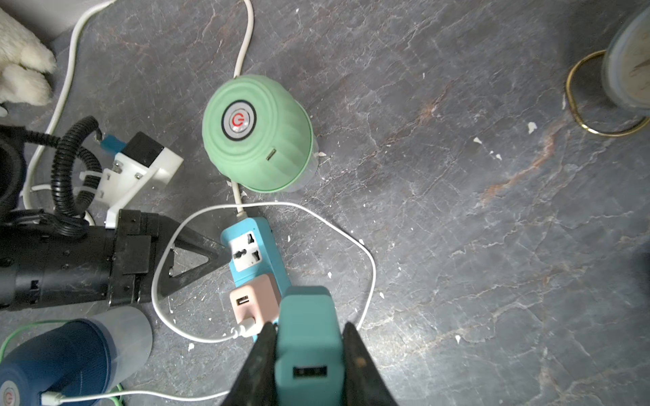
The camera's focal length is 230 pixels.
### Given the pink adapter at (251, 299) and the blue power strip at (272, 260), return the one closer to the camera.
the pink adapter

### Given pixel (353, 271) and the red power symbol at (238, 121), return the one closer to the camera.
the red power symbol at (238, 121)

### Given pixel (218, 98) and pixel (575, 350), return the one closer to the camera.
pixel (218, 98)

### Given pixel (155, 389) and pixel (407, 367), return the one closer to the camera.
pixel (407, 367)

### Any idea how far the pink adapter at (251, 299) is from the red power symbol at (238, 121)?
about 0.143 m

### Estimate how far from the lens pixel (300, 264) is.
about 0.267 m

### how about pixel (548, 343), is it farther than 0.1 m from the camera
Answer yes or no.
yes

